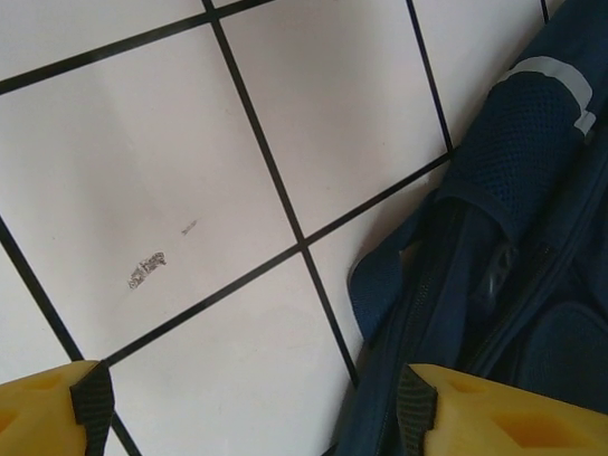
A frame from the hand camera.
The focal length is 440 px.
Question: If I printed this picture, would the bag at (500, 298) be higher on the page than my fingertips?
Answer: yes

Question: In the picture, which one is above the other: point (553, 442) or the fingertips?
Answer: the fingertips

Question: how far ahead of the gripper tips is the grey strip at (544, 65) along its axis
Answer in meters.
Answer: 0.156 meters

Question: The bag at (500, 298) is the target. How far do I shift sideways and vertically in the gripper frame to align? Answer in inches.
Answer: 4.6 inches right, 2.0 inches down

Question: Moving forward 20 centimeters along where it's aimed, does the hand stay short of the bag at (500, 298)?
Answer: no

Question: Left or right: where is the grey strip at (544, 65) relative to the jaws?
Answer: right

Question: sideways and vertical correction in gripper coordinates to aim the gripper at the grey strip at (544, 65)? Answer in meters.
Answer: 0.141 meters right, 0.047 meters up

